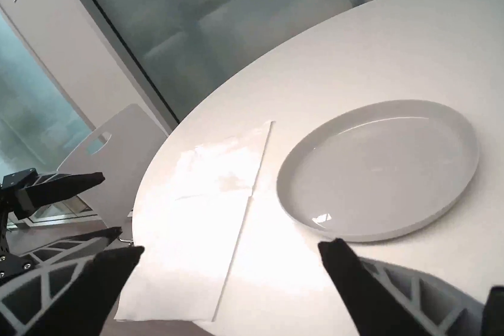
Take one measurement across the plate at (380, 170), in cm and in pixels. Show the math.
Actual span ≈ 18.0 cm
Opposite edges: (279, 201), (478, 144)
Apparent span = sqrt((478 - 279)^2 + (201 - 144)^2) = 207 px
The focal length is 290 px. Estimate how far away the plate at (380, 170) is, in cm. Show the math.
Distance = focal length * actual span / apparent span = 290 * 18.0 / 207 = 25.2 cm
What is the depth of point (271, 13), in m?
0.969
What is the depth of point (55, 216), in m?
3.253
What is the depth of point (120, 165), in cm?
109.9
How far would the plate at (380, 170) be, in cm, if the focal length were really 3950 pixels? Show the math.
Distance = focal length * actual span / apparent span = 3950 * 18.0 / 207 = 343.5 cm
